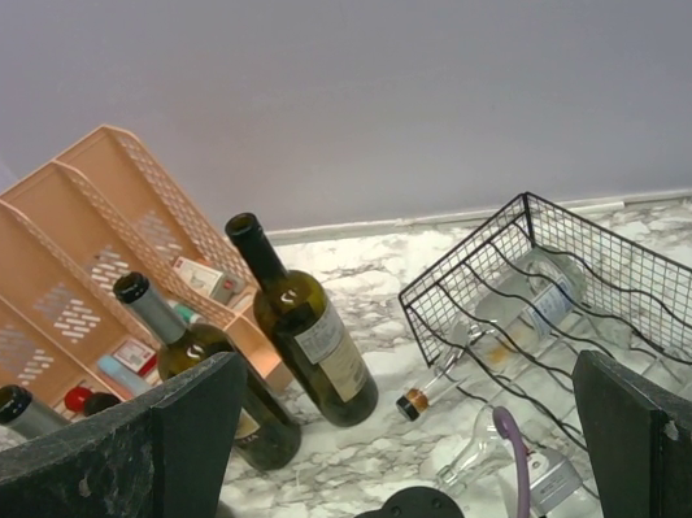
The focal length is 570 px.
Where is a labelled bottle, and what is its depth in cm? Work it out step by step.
Pixel: (299, 320)
Edge pixels: (269, 339), (328, 298)
Span in the image = sqrt((328 - 269)^2 + (339 - 298)^2) = 72 px
Actual span: about 6.9 cm
Distance = focal length * actual span / span in the image = 570 * 6.9 / 72 = 54.6 cm
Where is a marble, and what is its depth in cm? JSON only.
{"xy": [360, 462], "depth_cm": 63.3}
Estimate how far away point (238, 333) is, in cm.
71.5
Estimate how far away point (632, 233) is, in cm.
76.9
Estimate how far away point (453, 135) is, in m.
0.786
